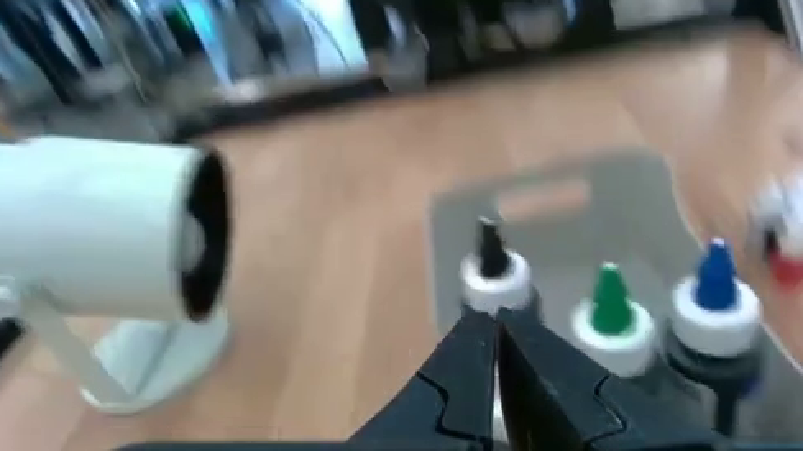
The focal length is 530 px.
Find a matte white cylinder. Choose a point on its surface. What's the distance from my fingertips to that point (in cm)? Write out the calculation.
Where the fingertips would meet: pixel (488, 322), depth ≈ 11.0 cm
Matte white cylinder: pixel (53, 210), depth ≈ 26.8 cm
Forward = object depth − fingertip depth = 26.8 − 11.0 = 15.8 cm
Right of the fingertips ≈ -20.7 cm
Down from the fingertips ≈ -2.9 cm
Straight-line distance = √(forward² + right² + down²) = √(15.8² + (-20.7)² + (-2.9)²) = 26.2 cm
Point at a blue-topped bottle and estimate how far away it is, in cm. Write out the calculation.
Pixel: (715, 355)
Edges: (669, 335), (763, 339)
Span in pixels = √((763 − 669)² + (339 − 335)²) = 94 px
True span ≈ 3.2 cm
Depth = focal length × true span / span in pixels = 530 × 3.2 / 94 = 18.0 cm
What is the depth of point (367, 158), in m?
0.56
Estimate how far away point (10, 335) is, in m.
0.43
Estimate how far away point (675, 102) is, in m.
0.52
